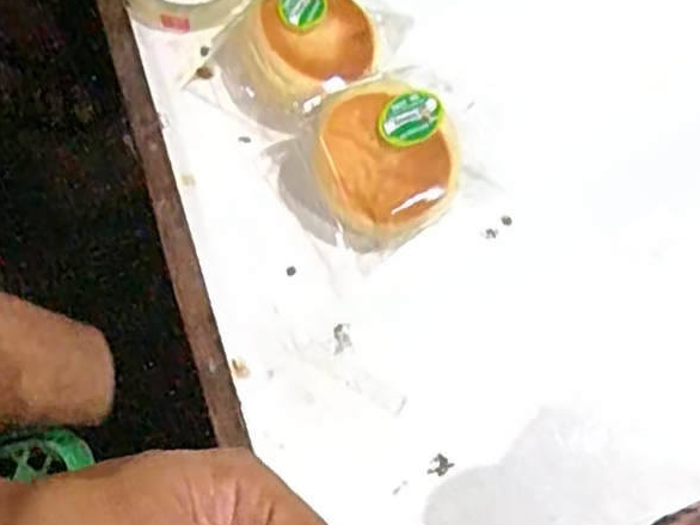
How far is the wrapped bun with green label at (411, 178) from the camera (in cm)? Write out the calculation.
Endpoints: (312, 197), (468, 121)
Real size ~ 10.8 cm
Size in pixels = sqrt((468 - 312)**2 + (197 - 121)**2) = 174 px
Focal length ~ 850 px
Distance from the camera = focal length * real size / size in pixels = 850 * 10.8 / 174 = 52.8 cm
